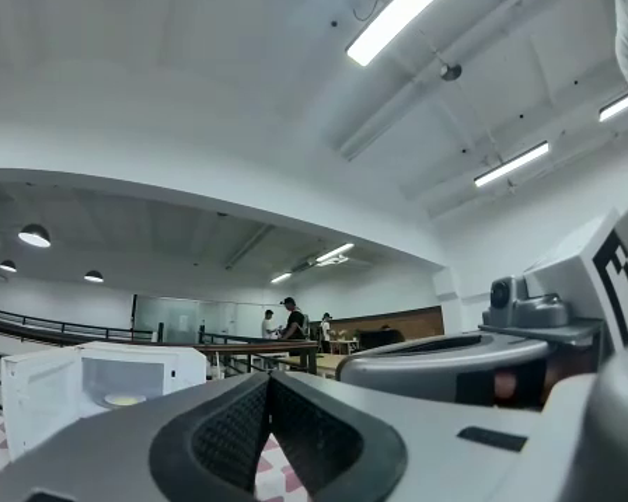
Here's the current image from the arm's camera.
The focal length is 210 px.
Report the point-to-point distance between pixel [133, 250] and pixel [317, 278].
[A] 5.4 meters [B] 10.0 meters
A
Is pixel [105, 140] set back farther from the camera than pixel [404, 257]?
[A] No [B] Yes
A
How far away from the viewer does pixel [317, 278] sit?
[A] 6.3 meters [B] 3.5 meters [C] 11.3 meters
A
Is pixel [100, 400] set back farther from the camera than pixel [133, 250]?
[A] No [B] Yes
A
